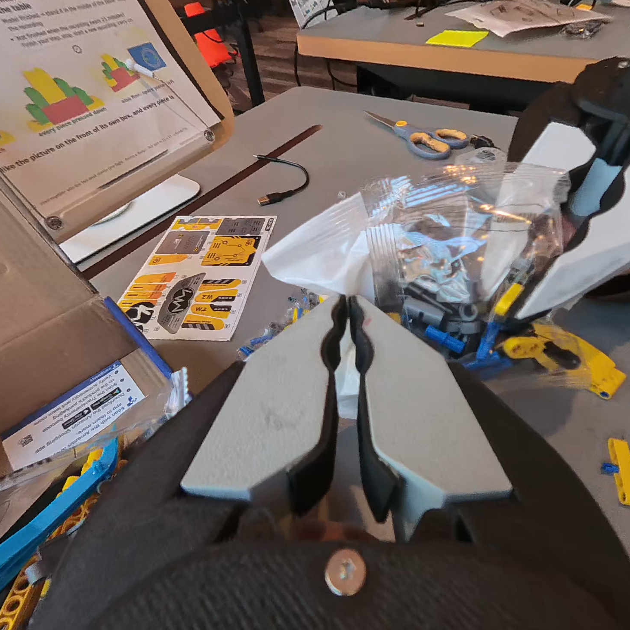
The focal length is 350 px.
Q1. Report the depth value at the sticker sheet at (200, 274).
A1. The depth is 374 millimeters.

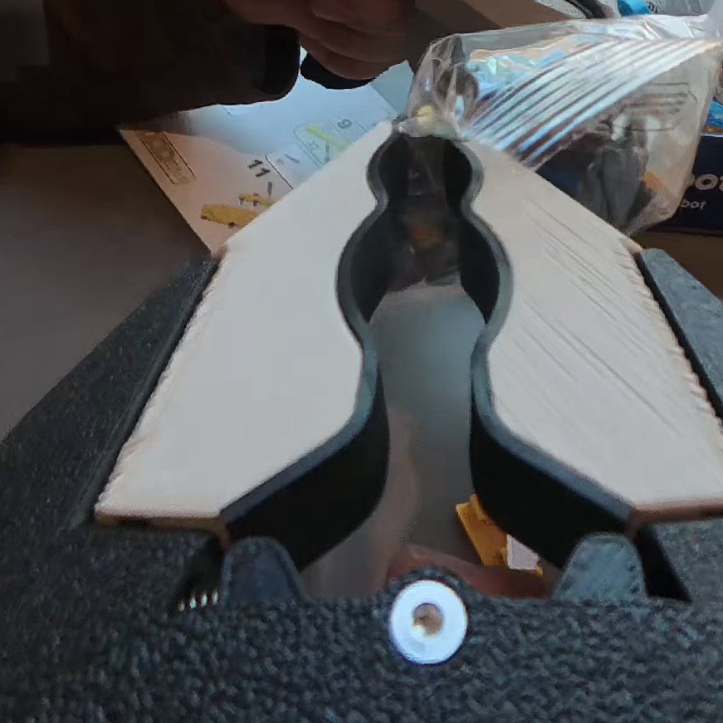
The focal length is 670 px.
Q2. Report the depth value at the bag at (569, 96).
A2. The depth is 115 millimeters.

